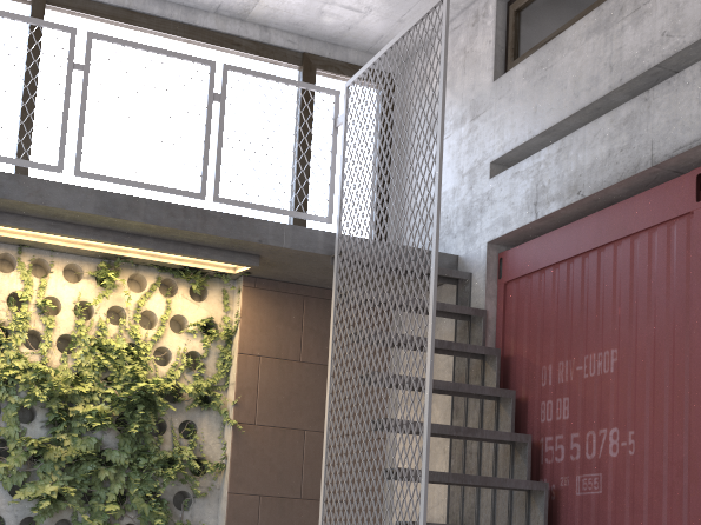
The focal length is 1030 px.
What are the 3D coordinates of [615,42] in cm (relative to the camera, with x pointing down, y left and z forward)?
(-122, -149, 616)

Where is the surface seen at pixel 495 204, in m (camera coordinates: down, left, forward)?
(-0.37, -0.96, 7.05)

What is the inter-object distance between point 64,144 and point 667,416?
382cm

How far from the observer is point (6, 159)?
617 centimetres

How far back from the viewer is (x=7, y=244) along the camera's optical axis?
7044mm

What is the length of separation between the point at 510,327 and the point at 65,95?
3.16m

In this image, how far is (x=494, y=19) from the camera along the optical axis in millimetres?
7516

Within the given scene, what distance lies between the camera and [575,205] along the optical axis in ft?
20.6

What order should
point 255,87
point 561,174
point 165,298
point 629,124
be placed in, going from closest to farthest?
1. point 629,124
2. point 561,174
3. point 165,298
4. point 255,87

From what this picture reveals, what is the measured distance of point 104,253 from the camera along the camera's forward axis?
23.5ft

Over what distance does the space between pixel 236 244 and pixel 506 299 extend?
1.82 metres

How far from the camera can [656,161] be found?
18.4 ft

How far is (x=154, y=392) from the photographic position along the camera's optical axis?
281 inches

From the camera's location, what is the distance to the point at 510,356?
22.2 feet

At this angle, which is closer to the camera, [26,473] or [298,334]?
[26,473]

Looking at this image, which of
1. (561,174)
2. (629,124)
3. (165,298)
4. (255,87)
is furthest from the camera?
(255,87)

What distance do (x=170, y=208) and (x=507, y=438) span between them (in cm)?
252

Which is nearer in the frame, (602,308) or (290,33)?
(602,308)

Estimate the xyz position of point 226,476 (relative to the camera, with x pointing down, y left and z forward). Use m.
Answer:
(1.51, 0.88, 7.17)

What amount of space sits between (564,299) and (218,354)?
2.58 meters

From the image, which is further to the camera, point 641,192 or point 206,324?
point 206,324

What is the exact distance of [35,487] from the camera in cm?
661

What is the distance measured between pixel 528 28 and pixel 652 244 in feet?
7.11
